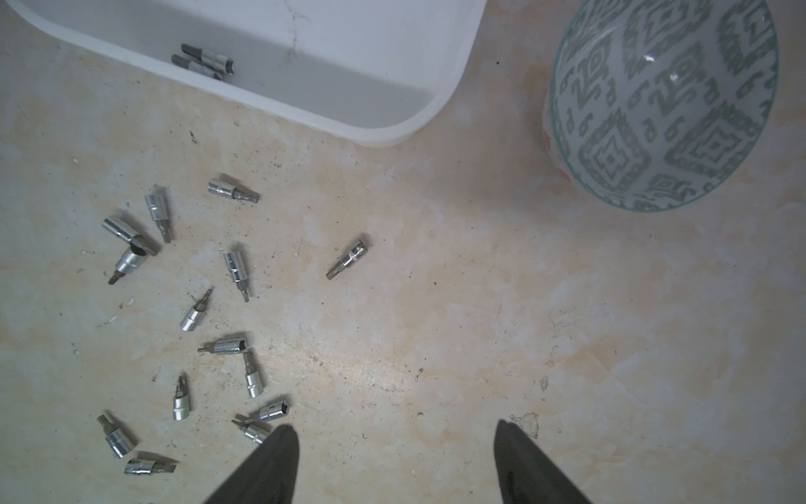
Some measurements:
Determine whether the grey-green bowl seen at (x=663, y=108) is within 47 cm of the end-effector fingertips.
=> Yes.
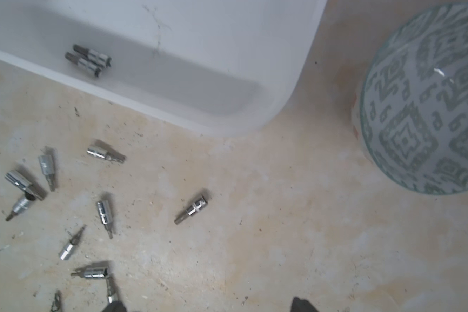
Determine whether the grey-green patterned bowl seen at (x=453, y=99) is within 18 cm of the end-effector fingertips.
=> No.
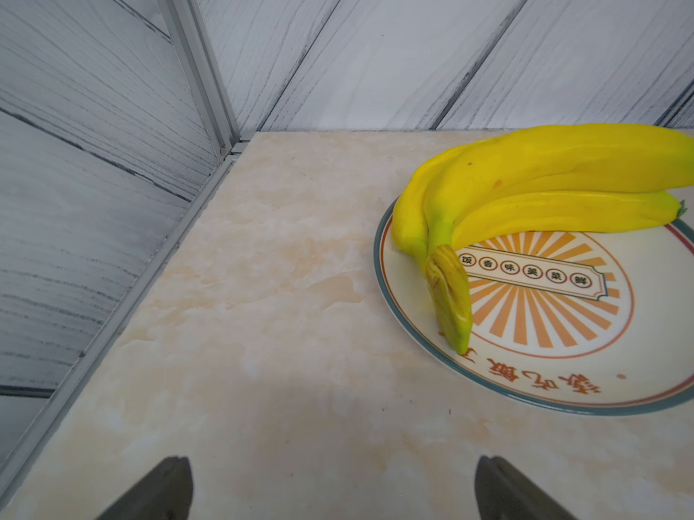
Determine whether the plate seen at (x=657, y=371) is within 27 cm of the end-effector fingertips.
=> Yes.
